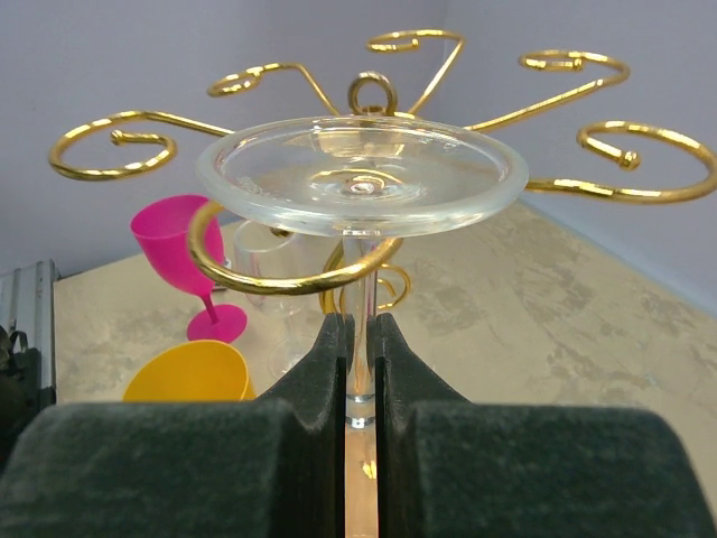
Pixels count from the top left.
What's the depth to point (x=197, y=108)?
Options: 1075 millimetres | 660 millimetres
Answer: 660 millimetres
What's the depth to point (x=519, y=391)?
Options: 308 millimetres | 459 millimetres | 686 millimetres
Answer: 459 millimetres
What's the depth to point (x=108, y=344)?
Options: 1599 millimetres | 2745 millimetres | 542 millimetres | 931 millimetres
Answer: 542 millimetres
What's the depth to point (x=221, y=345)?
Options: 523 millimetres | 313 millimetres
Answer: 313 millimetres
What's the depth to point (x=82, y=147)?
Options: 1163 millimetres | 613 millimetres
Answer: 613 millimetres
What's the depth to point (x=555, y=150)?
Options: 682 millimetres | 994 millimetres
Answer: 682 millimetres
Would you say point (x=267, y=107) lies more than 300 millimetres from where the camera is?
Options: Yes | No
Answer: Yes
